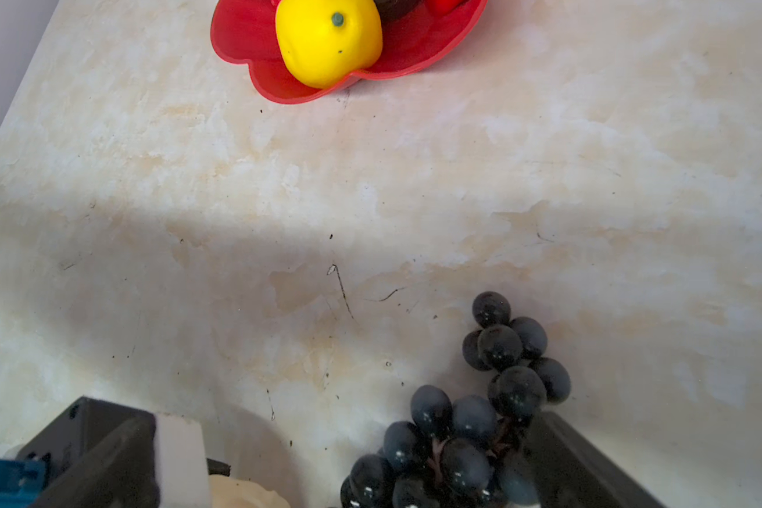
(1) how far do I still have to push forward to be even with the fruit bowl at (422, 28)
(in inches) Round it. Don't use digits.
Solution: Nine inches.
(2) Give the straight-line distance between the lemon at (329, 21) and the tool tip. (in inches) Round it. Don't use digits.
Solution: Eight inches.
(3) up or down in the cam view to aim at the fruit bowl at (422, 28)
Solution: Up.
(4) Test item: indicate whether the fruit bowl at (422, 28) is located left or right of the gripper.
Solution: Right.
